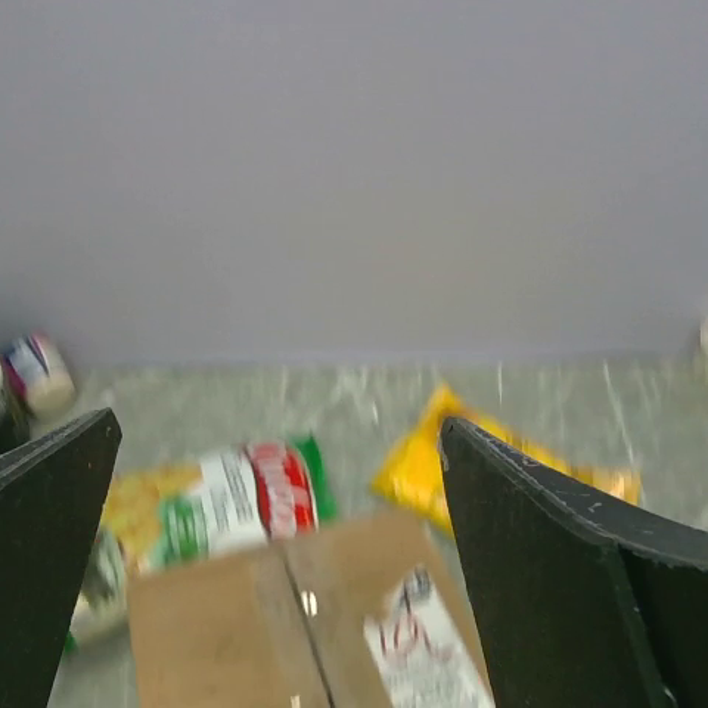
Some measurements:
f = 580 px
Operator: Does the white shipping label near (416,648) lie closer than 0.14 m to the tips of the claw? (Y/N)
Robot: N
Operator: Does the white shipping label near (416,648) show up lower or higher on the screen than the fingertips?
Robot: lower
